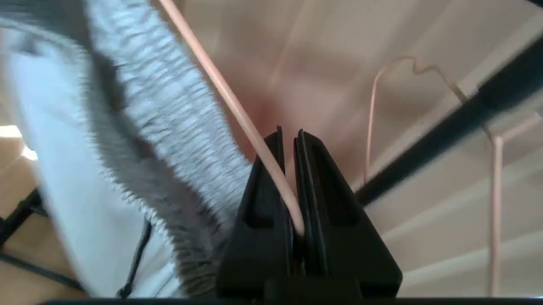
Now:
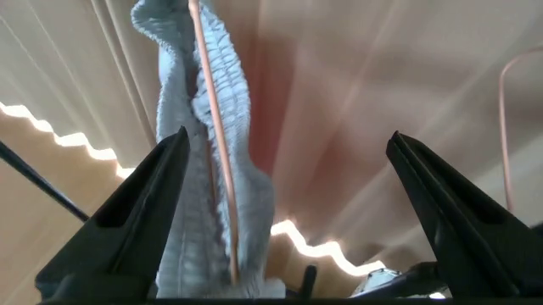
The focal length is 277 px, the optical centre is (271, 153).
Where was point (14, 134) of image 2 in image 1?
out of view
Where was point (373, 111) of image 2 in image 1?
[291, 99]
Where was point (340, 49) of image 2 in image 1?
[261, 36]
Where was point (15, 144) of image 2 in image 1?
out of view
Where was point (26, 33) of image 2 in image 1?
out of view
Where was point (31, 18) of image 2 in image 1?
out of view
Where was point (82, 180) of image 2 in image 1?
out of view
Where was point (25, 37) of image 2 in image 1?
out of view
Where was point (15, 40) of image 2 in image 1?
out of view
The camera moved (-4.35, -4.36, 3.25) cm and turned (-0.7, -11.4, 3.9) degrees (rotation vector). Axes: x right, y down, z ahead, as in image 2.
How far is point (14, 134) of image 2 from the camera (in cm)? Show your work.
Match in image 1: out of view, so can't triangulate
Estimated depth ≈ 104.3 cm
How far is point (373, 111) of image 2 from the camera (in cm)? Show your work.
Match in image 1: (291, 99)
Lens distortion: small
Corrected for the turn = (291, 99) rotated by (0.7, 11.4, -3.9) degrees = (344, 90)
Parallax in x = 344 − 373 = -29 px
Pixels from centre = 344 − 271 = 73 px
Depth = (focal length × move right − pixels from centre × move ahead) ÷ parallax = (277 × (-4.35) − 73 × 3.25) ÷ (-29) = (-1204.95 − 237.25) ÷ (-29) = -1442.2 ÷ (-29) = 49.7 cm
